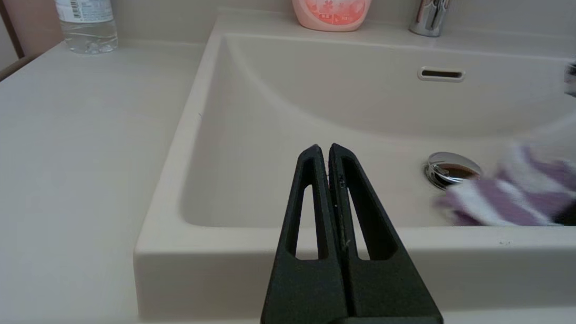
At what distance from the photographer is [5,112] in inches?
13.25

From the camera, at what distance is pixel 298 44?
16.74 inches

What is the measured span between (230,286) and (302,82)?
0.321 metres

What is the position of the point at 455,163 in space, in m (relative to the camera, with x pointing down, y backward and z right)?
(0.002, -0.419, 0.208)

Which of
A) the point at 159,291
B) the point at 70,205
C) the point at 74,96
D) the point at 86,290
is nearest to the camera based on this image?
the point at 159,291

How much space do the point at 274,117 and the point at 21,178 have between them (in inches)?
10.16

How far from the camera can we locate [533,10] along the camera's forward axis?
0.530m

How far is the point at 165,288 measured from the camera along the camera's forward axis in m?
0.166

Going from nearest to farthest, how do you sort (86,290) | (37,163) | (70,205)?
(86,290) < (70,205) < (37,163)

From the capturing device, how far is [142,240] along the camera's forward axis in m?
0.154

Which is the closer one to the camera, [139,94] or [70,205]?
[70,205]

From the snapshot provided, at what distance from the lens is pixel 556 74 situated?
0.465 m

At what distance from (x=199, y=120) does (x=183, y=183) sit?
0.187 ft

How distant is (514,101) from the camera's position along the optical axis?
18.60 inches

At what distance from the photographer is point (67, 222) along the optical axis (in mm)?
238

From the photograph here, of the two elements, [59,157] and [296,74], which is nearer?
[59,157]

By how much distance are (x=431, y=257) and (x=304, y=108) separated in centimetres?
31.1

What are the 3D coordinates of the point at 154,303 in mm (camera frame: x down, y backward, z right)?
(72, -172, -68)

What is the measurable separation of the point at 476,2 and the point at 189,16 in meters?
0.433

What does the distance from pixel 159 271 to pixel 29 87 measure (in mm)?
343

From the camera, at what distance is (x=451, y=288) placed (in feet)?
0.615

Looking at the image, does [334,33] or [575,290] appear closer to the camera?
[575,290]

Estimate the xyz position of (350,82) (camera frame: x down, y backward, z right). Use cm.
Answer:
(-10.3, -44.8, 8.2)
